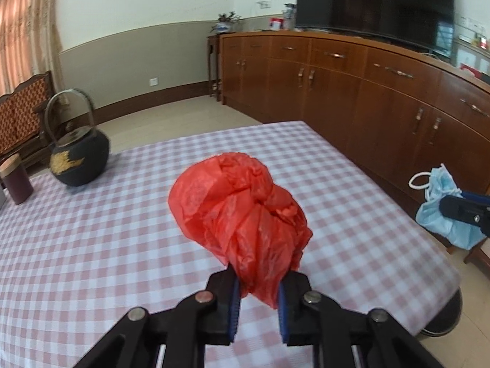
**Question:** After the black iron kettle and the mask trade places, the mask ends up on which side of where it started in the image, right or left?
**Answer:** left

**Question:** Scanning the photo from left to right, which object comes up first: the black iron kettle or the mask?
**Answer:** the black iron kettle

